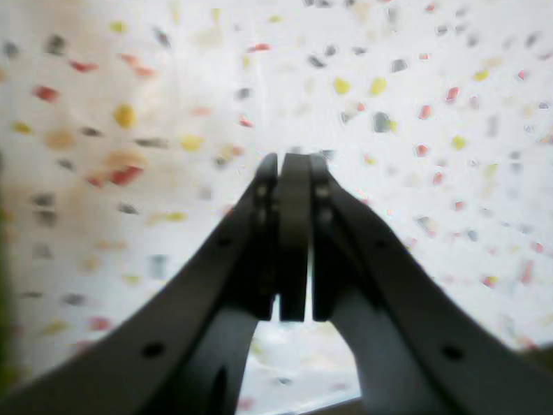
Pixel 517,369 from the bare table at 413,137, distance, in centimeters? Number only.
22.2

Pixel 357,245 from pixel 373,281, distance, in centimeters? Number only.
1.1

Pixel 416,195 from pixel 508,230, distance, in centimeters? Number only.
8.4

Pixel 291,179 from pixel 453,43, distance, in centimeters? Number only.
22.1

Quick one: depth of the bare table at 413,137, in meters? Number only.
0.255

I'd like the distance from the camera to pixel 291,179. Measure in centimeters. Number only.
9.9

